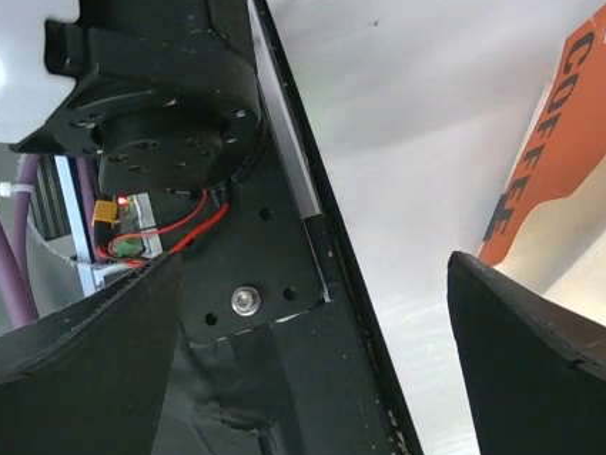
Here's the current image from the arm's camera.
Of the surface at (364, 70) and the surface at (149, 444), the one in front from the camera's view is the surface at (149, 444).
Of the surface at (273, 448) and the surface at (111, 370), the one in front from the camera's view is the surface at (111, 370).
Of the surface at (254, 430) and the surface at (605, 317), the one in front from the camera's view is the surface at (605, 317).
The surface at (324, 211) is at a depth of 27.9 centimetres.
